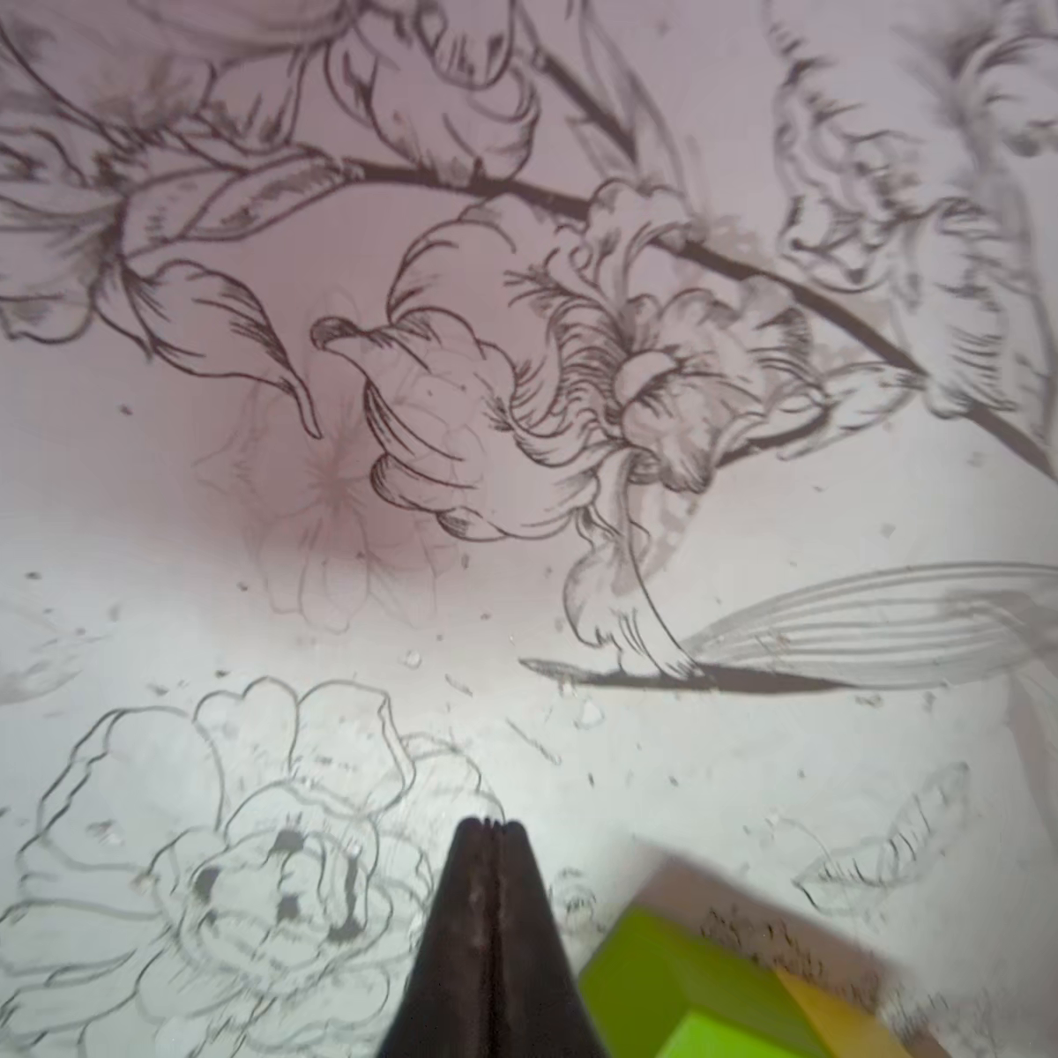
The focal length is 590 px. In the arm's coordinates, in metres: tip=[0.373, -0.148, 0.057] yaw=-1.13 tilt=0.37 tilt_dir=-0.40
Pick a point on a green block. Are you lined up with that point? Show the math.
Green block: pixel (683, 1001)
Going straight down, the gripper lands at: (441, 708)
Gap right in the picture: about 0.053 m
Gap up in the picture: about -0.067 m
Picture right, in the arm's axes = (cos(yaw), sin(yaw)) = (cos(-1.13), sin(-1.13)) = (0.427, -0.904)
Picture up, in the arm's axes = (-sin(yaw), cos(yaw)) = (0.904, 0.427)
Move = gap right * picture right + gap up * picture up = 0.053 * (0.427, -0.904) + (-0.067) * (0.904, 0.427) = (-0.038, -0.077) m
Goal = tip + move = (0.373, -0.148) + (-0.038, -0.077) = (0.335, -0.225) m
Distance to move = sqrt((-0.038)^2 + (-0.077)^2) = 0.086 m
Lined up (within 0.02 m)? 0.086 >= 0.02, so no
